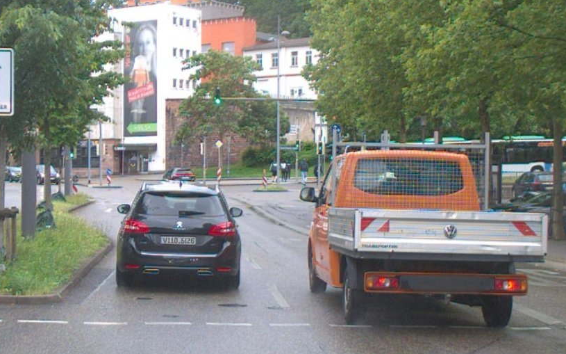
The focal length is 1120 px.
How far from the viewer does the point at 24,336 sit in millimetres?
10776

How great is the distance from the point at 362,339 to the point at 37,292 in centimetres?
442

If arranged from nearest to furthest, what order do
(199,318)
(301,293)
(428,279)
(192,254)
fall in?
(428,279), (199,318), (192,254), (301,293)

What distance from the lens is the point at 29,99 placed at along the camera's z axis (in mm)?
16435

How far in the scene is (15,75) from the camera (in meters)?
14.4

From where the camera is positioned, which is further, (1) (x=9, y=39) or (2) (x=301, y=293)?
(2) (x=301, y=293)

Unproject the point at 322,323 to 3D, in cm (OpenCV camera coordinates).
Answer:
(44, 157, 1271)

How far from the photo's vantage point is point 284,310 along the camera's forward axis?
13.7 metres

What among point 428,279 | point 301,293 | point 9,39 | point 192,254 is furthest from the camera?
point 301,293

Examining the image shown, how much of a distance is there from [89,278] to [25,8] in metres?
4.70

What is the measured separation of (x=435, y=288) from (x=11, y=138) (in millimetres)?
7628

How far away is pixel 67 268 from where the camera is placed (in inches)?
617

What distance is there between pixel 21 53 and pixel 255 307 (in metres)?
4.70

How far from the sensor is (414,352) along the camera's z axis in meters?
10.8

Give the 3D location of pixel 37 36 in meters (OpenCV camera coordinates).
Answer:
(-3.32, -1.81, 14.94)

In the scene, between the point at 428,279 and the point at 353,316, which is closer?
the point at 428,279

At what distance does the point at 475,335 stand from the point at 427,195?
2.28m

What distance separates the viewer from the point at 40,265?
15522 millimetres

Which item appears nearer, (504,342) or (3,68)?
(504,342)

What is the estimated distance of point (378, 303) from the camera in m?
12.0

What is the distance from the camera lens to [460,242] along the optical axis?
1142 cm

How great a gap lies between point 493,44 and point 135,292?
19.3m

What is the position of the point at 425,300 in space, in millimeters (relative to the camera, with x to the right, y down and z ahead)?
(1579, 1312, 12736)
